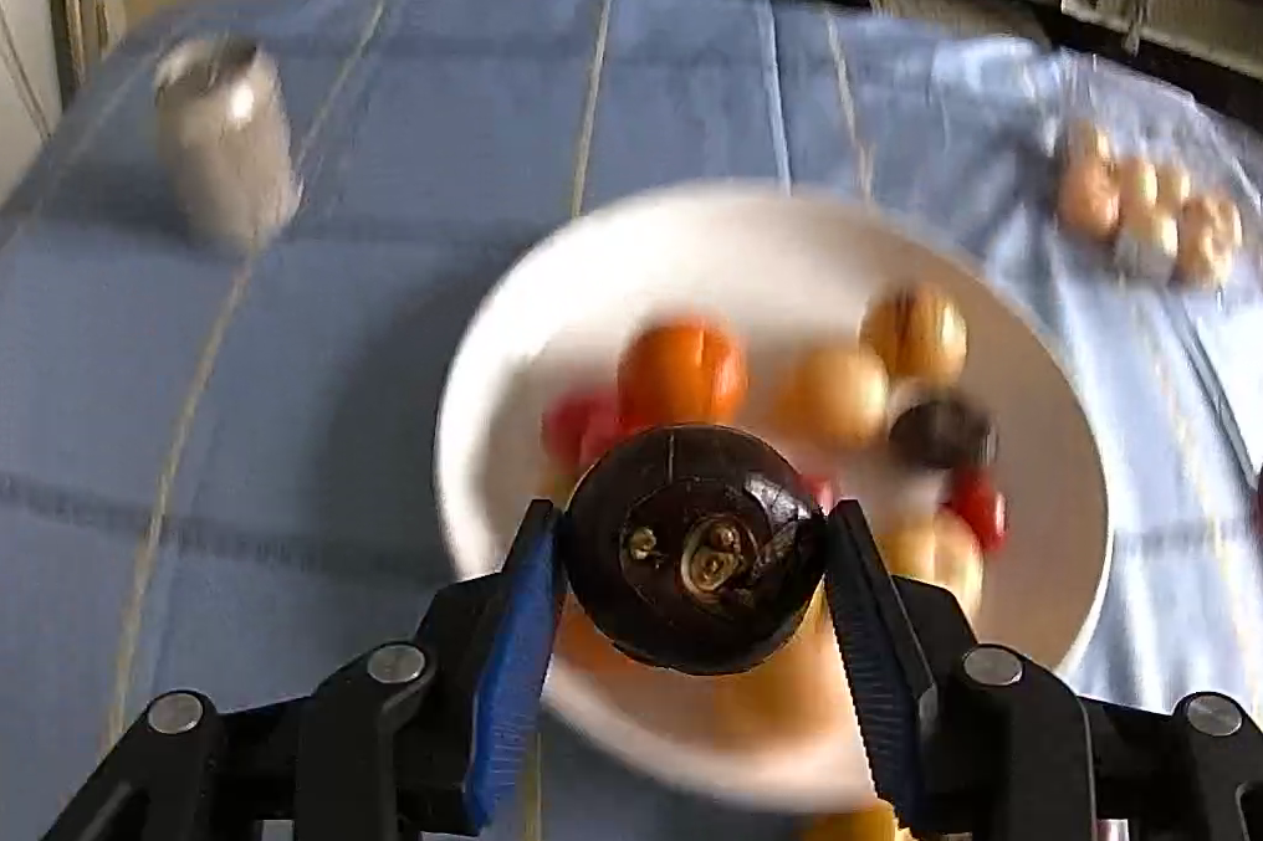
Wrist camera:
### The dark purple round fruit located at (x=690, y=537) — how wide is it in reality?
4.0 centimetres

### How far away does the silver drink can sit from the point where this was shot?
27.0 centimetres

### Hey, which is nearer the camera, the dark purple round fruit located at (x=690, y=537) or the white plate?
The dark purple round fruit

